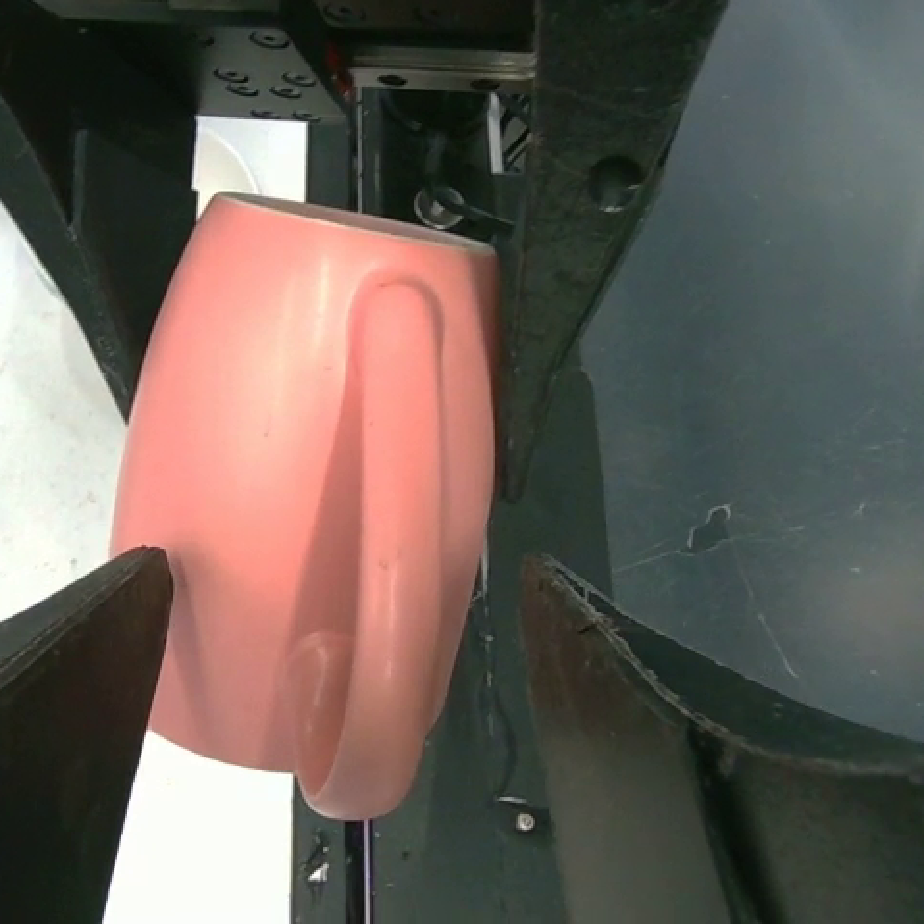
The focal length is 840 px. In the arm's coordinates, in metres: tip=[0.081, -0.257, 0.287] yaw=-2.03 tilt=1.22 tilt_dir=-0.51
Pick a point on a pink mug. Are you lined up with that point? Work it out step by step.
Pink mug: at (310, 432)
Where the gripper would land if lowered straight down: (342, 566)
Offset right in the picture ≈ -0.007 m
Offset up in the picture ≈ 0.021 m
Picture right, in the arm's axes = (cos(yaw), sin(yaw)) = (cos(-2.03), sin(-2.03)) = (-0.443, -0.896)
Picture up, in the arm's axes = (-sin(yaw), cos(yaw)) = (0.896, -0.443)
Move = offset right × picture right + offset up × picture up = -0.007 × (-0.443, -0.896) + 0.021 × (0.896, -0.443) = (0.022, -0.003) m
New position = tip + move = (0.081, -0.257) + (0.022, -0.003) = (0.103, -0.260) m
Length of the move = √(0.022² + (-0.003)²) = 0.022 m
Lined up (within 0.02 m)? 0.022 ≥ 0.02, so no
